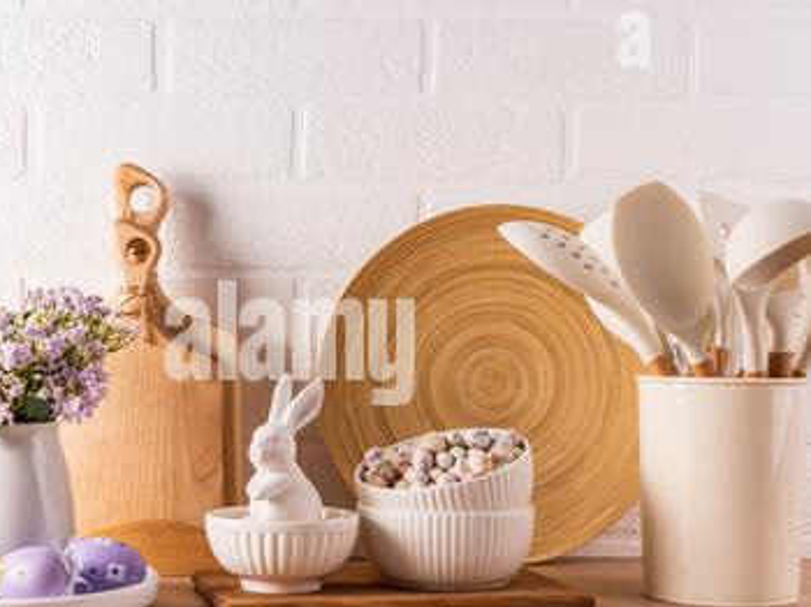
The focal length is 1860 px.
The object referred to as the ceramic utensil crock at [721, 490] is roughly 0.2 m long.
In this image, the depth of the wooden serving tray is roughly 1.5 m.
Measured from the camera, the ceramic utensil crock at [721, 490] is 1.5 m away.
